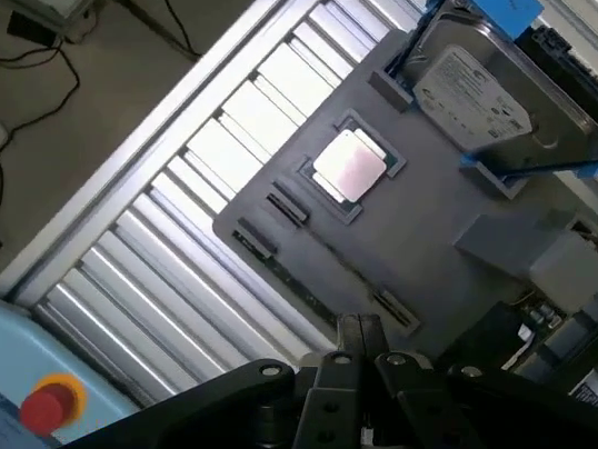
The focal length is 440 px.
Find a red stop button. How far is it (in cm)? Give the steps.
Pixel: (49, 407)
Edges: (35, 390), (60, 425)
Span in pixels = sqrt((60 - 35)^2 + (425 - 390)^2) = 43 px
Physical span ≈ 2.8 cm
Depth = focal length * physical span / span in pixels = 440 * 2.8 / 43 = 28.7 cm
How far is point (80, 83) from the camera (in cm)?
123.3
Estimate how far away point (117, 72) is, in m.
1.23
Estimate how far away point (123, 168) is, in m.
0.34
